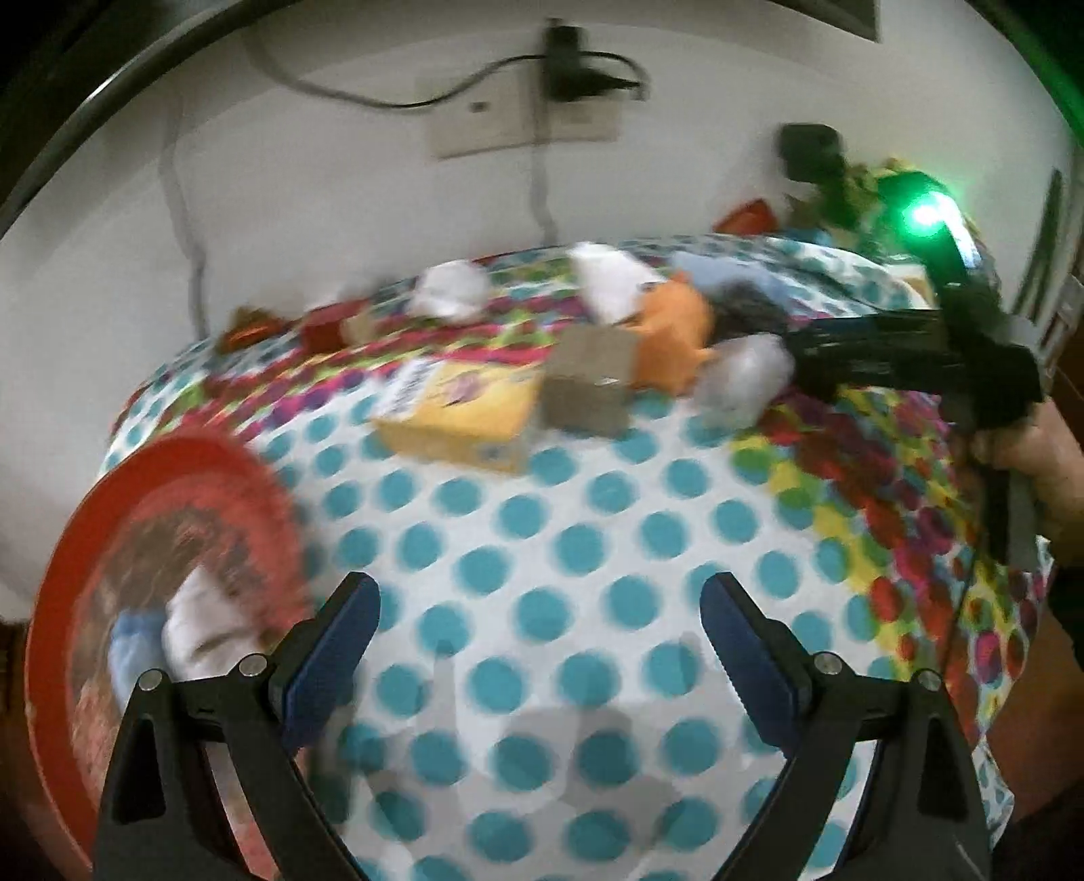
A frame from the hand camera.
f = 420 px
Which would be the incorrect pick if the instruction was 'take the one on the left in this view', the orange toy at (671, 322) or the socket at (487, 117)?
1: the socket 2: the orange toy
2

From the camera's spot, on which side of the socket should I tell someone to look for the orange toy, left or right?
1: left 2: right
2

